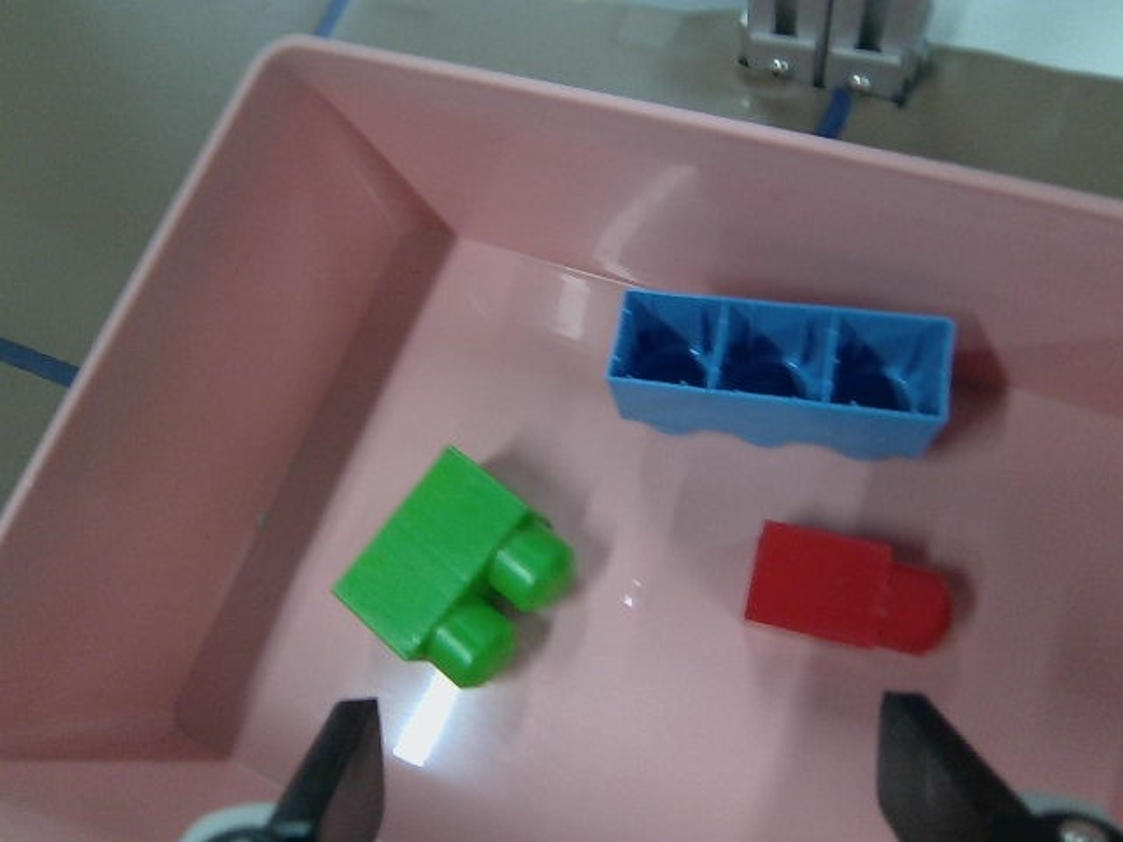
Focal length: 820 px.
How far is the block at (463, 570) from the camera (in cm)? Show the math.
Actual size ~ 6.2 cm
Opposite edges: (397, 653), (520, 501)
Size in pixels = sqrt((520 - 397)**2 + (653 - 501)**2) = 196 px
Distance = focal length * actual size / size in pixels = 820 * 6.2 / 196 = 25.9 cm
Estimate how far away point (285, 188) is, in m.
0.282
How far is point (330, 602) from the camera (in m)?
0.307
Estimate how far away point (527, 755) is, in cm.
27.7
